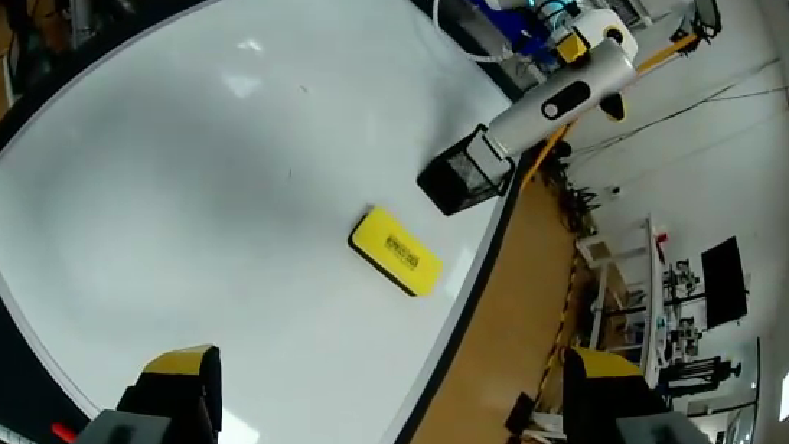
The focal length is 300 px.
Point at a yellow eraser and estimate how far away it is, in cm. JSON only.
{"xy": [380, 240], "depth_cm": 32.9}
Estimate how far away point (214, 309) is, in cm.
23.7
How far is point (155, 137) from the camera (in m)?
0.241
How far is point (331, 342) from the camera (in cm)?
28.9
